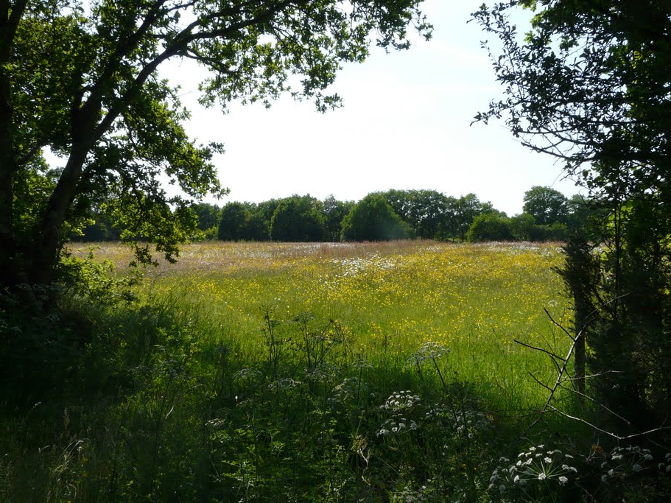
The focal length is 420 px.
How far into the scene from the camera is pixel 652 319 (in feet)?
13.3

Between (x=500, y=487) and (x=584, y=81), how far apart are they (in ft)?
11.7

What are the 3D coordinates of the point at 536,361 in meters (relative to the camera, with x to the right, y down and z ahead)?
(3.81, 2.10, 7.95)

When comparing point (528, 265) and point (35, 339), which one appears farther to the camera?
point (528, 265)

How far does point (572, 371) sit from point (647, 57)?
5.27m

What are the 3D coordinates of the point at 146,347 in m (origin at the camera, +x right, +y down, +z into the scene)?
(-3.55, 1.80, 8.03)

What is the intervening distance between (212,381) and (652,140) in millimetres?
6280

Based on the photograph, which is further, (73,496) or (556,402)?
(556,402)

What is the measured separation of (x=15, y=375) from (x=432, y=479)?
19.4 ft

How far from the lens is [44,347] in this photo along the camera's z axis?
21.4 ft

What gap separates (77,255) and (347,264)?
22842 mm

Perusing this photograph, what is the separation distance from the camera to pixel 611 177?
396 centimetres

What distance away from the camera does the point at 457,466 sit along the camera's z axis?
147 inches

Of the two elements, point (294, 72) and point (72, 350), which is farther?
point (294, 72)

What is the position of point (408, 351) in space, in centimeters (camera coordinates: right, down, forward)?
(149, 204, 860)

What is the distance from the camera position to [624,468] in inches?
130

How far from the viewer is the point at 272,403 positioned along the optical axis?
4759mm

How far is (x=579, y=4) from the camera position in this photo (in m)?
3.88

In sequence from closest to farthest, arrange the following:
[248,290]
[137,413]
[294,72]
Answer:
1. [137,413]
2. [294,72]
3. [248,290]

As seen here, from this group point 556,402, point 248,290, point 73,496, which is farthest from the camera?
point 248,290

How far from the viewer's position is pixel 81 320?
891cm

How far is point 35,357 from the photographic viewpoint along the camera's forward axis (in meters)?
6.27

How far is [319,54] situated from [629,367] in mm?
11201
